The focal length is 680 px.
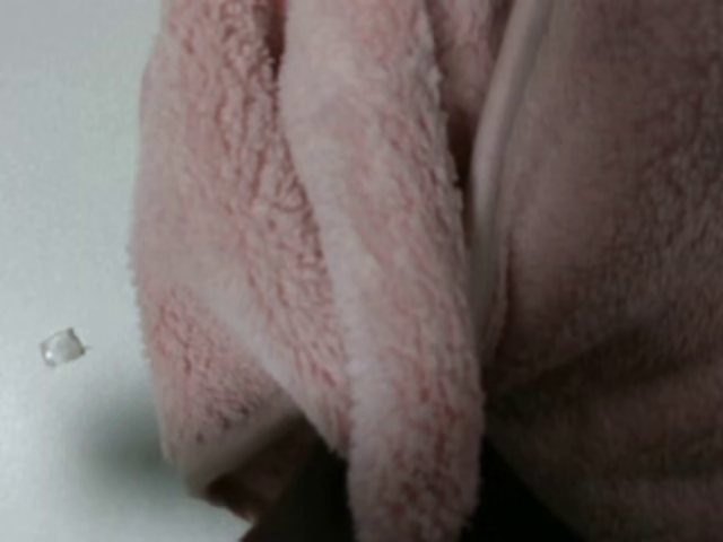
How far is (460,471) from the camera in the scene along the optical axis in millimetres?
80

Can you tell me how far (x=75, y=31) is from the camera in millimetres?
125

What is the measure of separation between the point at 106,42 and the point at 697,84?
0.10 m

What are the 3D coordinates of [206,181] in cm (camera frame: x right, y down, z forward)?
(-2.4, -1.4, 10.4)

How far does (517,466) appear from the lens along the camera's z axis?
12.8cm

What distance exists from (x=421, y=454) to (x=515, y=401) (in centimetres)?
5.1

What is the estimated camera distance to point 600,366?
12.6cm

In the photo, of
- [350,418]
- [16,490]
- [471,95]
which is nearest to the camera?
[350,418]

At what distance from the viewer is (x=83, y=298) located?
0.430 feet

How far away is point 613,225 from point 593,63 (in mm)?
28

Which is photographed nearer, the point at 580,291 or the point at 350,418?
the point at 350,418

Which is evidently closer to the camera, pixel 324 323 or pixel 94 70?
pixel 324 323

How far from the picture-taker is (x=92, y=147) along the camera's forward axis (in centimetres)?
12.8

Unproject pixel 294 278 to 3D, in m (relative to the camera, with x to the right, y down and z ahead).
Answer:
(-0.010, 0.000, 0.096)

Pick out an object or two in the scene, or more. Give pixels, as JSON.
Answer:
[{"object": "small clear scrap", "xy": [62, 347]}]

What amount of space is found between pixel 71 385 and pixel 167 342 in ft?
0.11

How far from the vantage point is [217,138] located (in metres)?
0.10

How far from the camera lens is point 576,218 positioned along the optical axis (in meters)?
0.12
